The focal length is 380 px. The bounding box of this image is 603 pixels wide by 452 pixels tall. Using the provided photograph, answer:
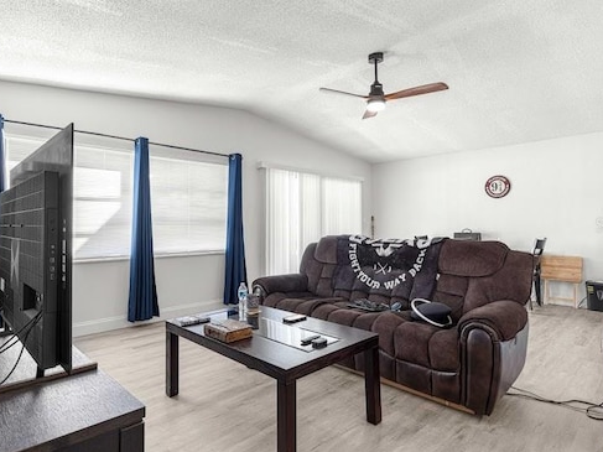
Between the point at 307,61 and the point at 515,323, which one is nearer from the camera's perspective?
the point at 515,323

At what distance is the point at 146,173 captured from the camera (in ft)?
13.3

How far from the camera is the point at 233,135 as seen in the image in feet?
16.5

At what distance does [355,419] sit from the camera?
7.27 ft

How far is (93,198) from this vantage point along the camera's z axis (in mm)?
3829

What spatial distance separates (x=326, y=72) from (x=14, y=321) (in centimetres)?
347

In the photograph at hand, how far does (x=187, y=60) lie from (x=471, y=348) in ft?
10.0

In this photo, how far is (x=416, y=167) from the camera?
6.81 meters

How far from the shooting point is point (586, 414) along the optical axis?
2.31 m

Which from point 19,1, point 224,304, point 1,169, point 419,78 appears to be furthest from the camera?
point 224,304

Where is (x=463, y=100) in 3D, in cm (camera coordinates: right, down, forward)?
(183, -142, 446)

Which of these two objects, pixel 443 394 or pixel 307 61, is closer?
pixel 443 394

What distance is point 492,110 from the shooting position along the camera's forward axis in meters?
4.68

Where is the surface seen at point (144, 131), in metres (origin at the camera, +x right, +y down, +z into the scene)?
(-1.77, -1.06, 4.18)

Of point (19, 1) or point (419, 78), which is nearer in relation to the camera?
point (19, 1)

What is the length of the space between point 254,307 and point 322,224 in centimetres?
370

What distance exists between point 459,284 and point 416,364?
81cm

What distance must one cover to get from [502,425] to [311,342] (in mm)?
1158

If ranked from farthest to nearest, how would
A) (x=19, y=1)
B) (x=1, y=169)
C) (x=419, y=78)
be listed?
(x=419, y=78) > (x=1, y=169) > (x=19, y=1)

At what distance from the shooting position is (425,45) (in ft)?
10.9

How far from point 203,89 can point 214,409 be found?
3.16m

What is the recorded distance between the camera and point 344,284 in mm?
3546

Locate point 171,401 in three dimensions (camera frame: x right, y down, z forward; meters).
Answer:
(-0.83, 1.12, 2.38)
